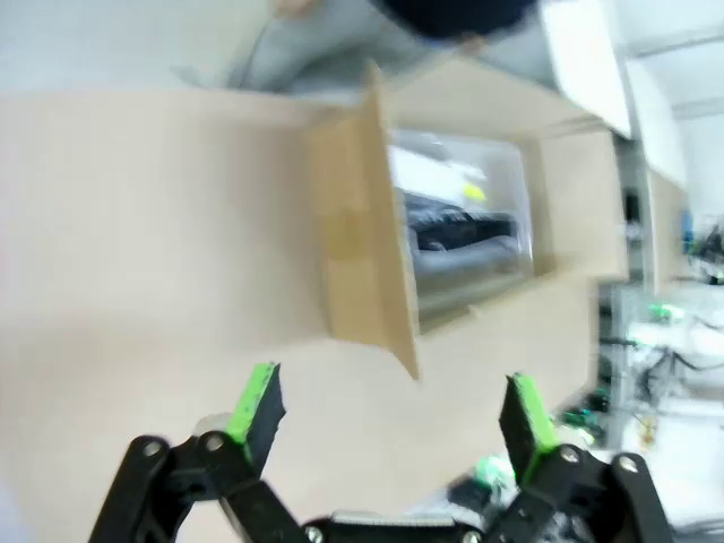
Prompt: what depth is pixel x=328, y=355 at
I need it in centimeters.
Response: 49.4 cm.

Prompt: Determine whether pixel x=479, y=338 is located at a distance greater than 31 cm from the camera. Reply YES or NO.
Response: YES.

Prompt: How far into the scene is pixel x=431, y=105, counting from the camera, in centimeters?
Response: 43.3 cm.

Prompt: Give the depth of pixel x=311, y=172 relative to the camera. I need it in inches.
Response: 18.9 in.

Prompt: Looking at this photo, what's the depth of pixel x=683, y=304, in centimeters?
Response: 198.5 cm.

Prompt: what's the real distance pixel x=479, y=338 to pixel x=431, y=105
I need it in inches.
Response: 15.5 in.

